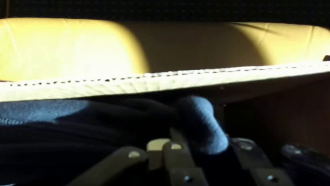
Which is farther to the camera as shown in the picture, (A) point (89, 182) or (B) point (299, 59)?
(B) point (299, 59)

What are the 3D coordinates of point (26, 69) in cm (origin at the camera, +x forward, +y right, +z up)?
(41.8, -20.1, 3.5)

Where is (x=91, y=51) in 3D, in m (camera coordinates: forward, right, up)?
(0.433, -0.108, 0.060)

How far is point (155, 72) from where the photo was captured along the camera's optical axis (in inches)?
16.93

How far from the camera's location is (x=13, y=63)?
16.57 inches

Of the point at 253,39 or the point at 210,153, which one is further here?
the point at 253,39

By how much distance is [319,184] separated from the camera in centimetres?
11.1

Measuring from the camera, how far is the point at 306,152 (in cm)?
12.7

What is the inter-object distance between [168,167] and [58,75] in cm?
35.0

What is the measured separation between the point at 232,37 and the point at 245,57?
3.7cm

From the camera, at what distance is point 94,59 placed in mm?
428

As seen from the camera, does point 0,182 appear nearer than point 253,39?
Yes

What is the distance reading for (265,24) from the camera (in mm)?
488

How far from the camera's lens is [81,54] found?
16.92 inches

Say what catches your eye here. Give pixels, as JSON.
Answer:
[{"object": "box", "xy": [104, 83]}, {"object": "black jersey", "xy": [58, 130]}]

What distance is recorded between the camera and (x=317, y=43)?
1.559ft

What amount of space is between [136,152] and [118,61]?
1.064ft

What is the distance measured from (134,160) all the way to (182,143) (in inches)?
1.07
